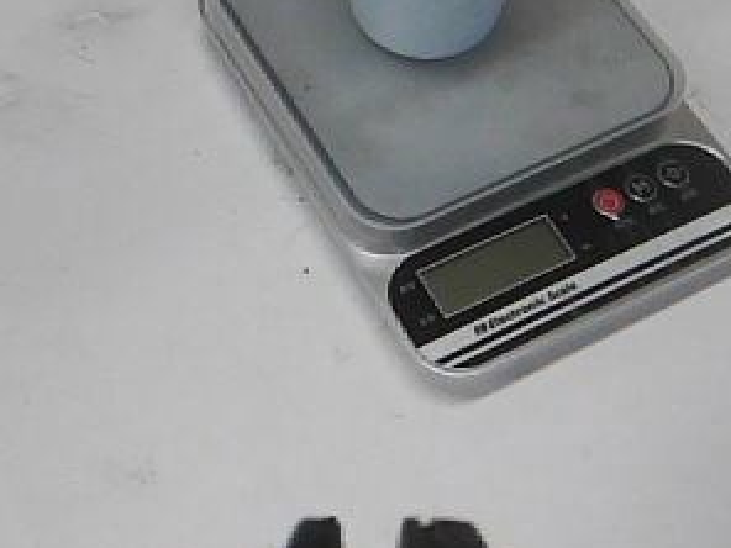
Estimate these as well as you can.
- Work out how far point column 176, row 107 is from the camera's viewpoint. Reply in plain English.
- Close to 48.3 centimetres.
- Where along the depth axis is point column 509, row 87, counting from the camera? Reply in plain English.
- 44.4 centimetres, roughly.
- What's the depth to point column 159, row 430? Reply in plain English.
- Close to 40.9 centimetres.
- Tell me the distance between the camera and point column 376, row 248. Reply in plain English.
- 42.1 centimetres from the camera.
- In this picture, how far from the camera is point column 221, row 215? Reply in plain English.
- Somewhere near 45.6 centimetres.
